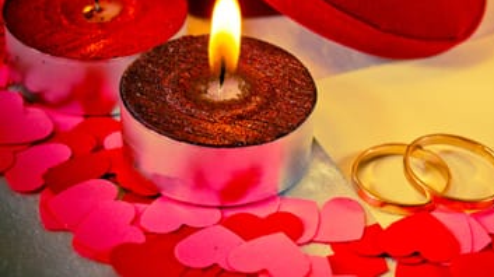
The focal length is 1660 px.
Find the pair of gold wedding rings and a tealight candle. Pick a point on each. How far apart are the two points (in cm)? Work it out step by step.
Pair of gold wedding rings: pixel (431, 174), depth ≈ 33.1 cm
Tealight candle: pixel (219, 114), depth ≈ 31.9 cm
Difference across the image ≈ 4.3 cm
Depth difference = 33.1 − 31.9 = 1.2 cm
Total distance = √(difference across the image² + depth difference²) = √(4.3² + 1.2²) = 4.5 cm
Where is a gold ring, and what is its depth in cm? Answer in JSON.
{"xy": [441, 192], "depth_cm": 32.3}
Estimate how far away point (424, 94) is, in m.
0.354
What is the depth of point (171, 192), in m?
0.318
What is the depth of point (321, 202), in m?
0.325
